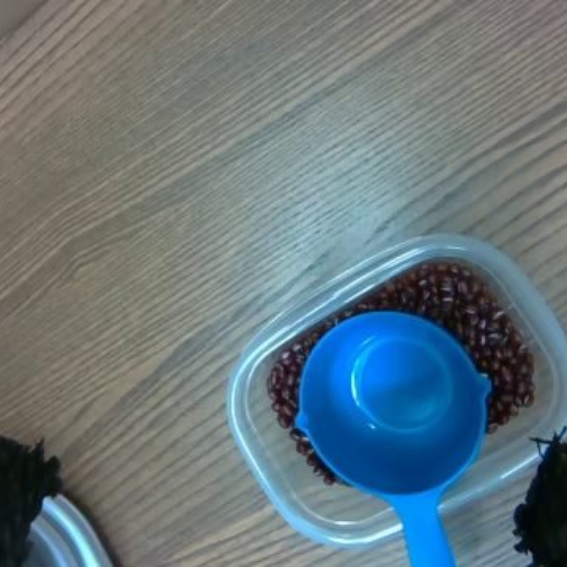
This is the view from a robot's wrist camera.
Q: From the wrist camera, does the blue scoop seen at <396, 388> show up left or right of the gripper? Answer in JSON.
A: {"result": "right"}
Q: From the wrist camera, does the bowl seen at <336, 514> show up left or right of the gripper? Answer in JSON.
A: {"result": "right"}
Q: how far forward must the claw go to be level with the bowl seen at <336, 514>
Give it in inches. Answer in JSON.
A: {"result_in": 4.5}
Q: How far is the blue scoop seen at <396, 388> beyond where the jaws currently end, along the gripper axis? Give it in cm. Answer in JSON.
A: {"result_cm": 15.1}
